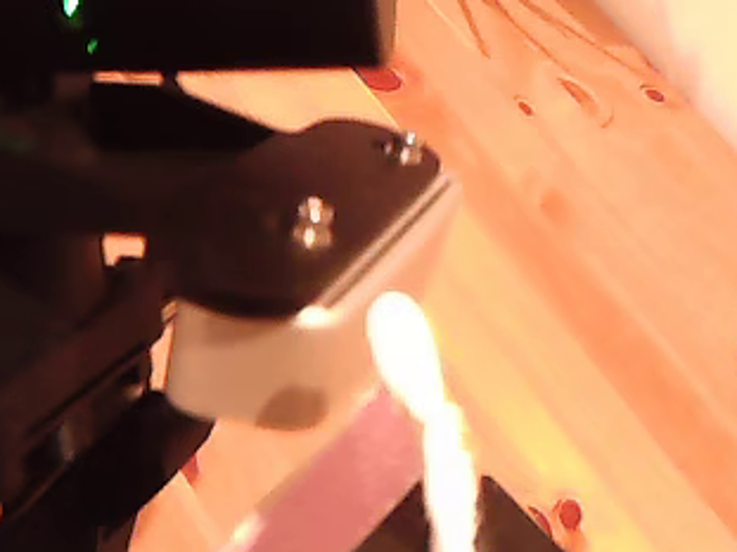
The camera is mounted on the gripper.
Point <159, 148> is how far from the camera, in centimeters?
Roughly 17.2 cm

Can you measure point <124, 515> to point <667, 223>, in centimeters?
Roughly 53.9 cm

Can you tell how far point <124, 515> is from the camera, in centimeters?
Roughly 22.5 cm

